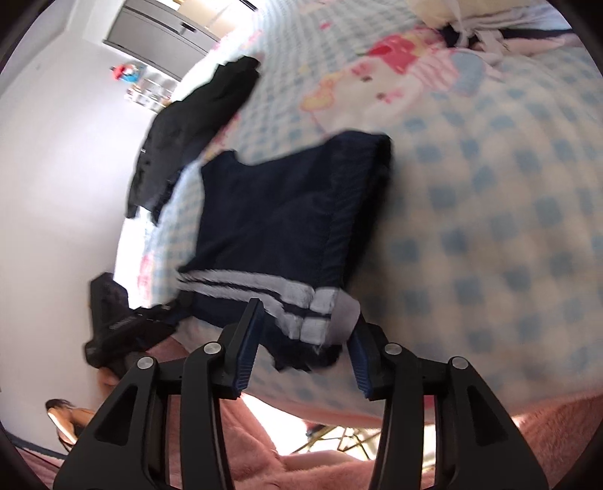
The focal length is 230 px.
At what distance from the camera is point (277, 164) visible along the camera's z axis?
19.5cm

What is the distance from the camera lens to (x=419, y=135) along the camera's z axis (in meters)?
0.118

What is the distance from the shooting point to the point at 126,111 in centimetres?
157.6

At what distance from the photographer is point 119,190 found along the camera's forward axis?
5.222 feet

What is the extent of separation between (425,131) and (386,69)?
114 mm

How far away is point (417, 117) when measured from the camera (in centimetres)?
12.2

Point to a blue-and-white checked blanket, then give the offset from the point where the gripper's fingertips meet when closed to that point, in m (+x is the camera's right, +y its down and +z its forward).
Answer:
(490,233), offset (0.090, -0.043, -0.045)

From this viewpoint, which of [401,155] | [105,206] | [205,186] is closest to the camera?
[401,155]

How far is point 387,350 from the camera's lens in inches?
2.96

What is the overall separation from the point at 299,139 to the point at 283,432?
1.518 ft

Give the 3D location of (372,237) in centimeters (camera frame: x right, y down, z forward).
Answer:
(4.2, -0.6, 13.1)

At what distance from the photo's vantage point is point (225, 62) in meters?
0.631

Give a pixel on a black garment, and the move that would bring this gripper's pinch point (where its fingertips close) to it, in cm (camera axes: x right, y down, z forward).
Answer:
[189,124], offset (-23.1, -29.2, 26.5)

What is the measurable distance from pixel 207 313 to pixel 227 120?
335 mm

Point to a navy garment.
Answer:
(279, 222)

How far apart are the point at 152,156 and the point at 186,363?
608 mm

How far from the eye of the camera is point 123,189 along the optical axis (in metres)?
1.617

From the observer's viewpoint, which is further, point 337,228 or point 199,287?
point 199,287

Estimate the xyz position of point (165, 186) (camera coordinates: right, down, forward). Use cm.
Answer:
(-32.3, -14.9, 48.0)

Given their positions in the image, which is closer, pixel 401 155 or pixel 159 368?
pixel 159 368
